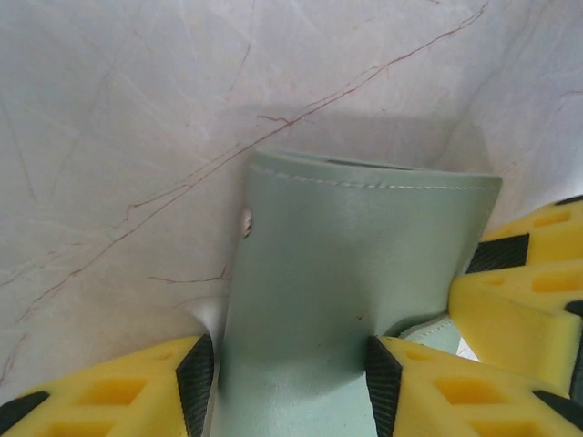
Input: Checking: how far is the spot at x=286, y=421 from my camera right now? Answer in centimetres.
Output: Approx. 9.1 cm.
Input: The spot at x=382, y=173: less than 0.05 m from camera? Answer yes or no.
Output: No.
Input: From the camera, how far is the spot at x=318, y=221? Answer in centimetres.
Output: Approx. 7.2 cm.
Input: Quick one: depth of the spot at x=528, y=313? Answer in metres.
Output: Approx. 0.078 m.
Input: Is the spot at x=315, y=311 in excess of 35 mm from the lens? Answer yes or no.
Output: Yes.
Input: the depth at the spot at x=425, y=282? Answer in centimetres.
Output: Approx. 9.6 cm.
